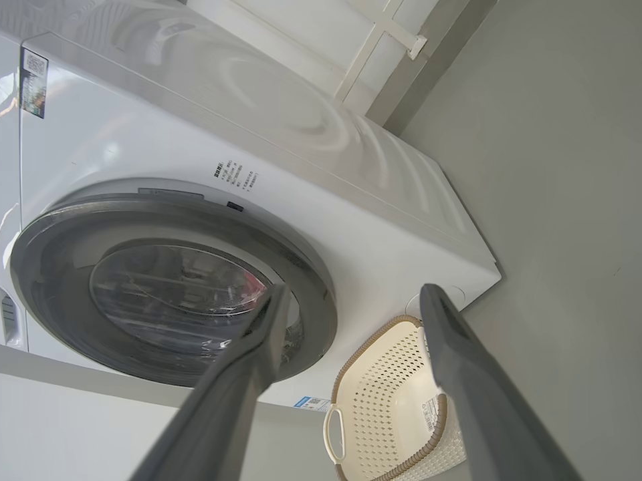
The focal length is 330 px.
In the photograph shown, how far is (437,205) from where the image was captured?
25.25 inches

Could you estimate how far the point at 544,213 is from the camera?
558mm

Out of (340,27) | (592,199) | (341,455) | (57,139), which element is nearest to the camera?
(57,139)

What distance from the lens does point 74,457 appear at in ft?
4.961

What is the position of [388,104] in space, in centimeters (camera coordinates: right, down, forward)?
(25.0, -50.1, 124.0)

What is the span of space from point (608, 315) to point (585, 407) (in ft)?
0.416

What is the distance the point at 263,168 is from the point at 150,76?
0.542 feet

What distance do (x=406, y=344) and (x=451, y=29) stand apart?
0.970 m

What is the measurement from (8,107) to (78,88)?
0.275ft

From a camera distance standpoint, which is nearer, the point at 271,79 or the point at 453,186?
the point at 271,79

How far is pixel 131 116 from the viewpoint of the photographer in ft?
1.225

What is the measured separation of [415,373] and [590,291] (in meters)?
0.364

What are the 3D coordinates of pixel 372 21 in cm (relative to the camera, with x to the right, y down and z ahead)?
(18.0, -76.3, 118.2)

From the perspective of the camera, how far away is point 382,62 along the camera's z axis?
1.301 m

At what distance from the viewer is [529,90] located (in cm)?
70.7

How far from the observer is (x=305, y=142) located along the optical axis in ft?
1.674

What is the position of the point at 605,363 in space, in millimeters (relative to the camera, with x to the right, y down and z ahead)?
(371, 159, 385)

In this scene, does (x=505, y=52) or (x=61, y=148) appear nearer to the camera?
(x=61, y=148)

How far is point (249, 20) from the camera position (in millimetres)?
1189

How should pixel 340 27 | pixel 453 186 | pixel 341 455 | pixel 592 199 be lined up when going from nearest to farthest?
pixel 592 199
pixel 341 455
pixel 453 186
pixel 340 27

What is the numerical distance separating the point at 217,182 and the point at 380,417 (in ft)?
1.902

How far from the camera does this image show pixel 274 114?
1.720 ft

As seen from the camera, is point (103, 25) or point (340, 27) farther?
point (340, 27)
